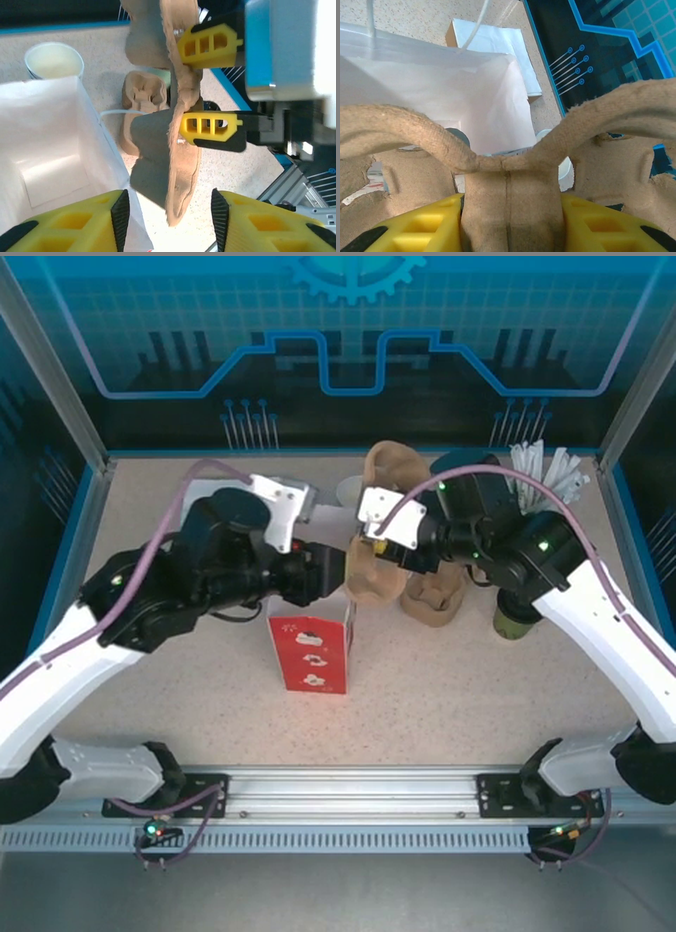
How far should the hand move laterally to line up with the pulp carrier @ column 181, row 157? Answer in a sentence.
In the left-right direction, the pulp carrier @ column 181, row 157 is displaced from the claw by 10 mm to the right.
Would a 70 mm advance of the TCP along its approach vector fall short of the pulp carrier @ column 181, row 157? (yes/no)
Yes
